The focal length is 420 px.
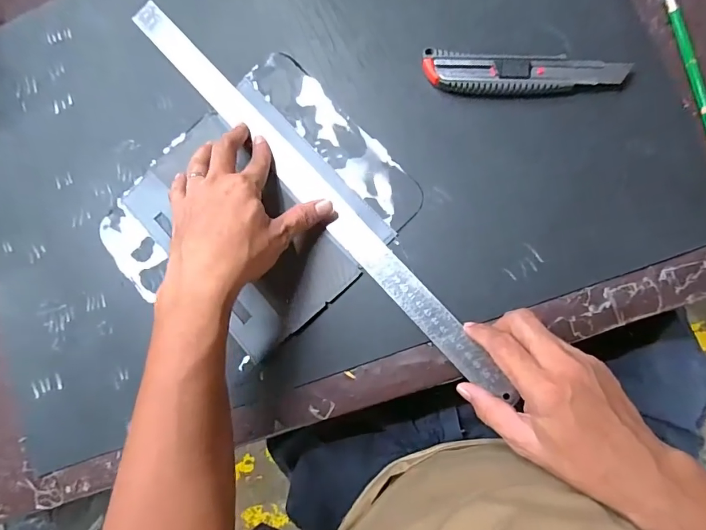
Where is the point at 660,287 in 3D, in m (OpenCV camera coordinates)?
(0.253, 0.019, 0.342)

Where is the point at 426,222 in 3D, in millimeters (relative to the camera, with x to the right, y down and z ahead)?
(66, -38, 377)

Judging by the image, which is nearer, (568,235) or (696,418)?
(568,235)

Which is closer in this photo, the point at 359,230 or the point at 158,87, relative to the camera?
the point at 359,230

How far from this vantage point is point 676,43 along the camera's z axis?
361 millimetres

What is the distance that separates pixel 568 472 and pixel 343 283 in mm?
222

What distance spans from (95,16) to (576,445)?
0.60 metres

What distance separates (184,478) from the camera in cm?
27.0

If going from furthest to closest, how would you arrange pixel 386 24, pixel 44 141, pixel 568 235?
pixel 44 141, pixel 386 24, pixel 568 235

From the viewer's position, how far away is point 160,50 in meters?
0.44

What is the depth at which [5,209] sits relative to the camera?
448 millimetres

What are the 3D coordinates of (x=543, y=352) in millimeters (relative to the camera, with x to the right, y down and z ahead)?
(137, 63, 297)

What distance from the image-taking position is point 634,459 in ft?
0.86

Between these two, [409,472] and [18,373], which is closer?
[409,472]

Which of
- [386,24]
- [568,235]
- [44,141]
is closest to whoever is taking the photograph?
[568,235]

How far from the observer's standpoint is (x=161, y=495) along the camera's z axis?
0.27 m

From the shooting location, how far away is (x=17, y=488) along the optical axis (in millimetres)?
407

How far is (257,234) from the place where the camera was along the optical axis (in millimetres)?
323

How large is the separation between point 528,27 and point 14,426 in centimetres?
62.8

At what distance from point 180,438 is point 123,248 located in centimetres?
23.6

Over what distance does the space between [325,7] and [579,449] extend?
1.443 ft

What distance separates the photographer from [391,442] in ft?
1.42

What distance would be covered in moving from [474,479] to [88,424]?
0.37 meters
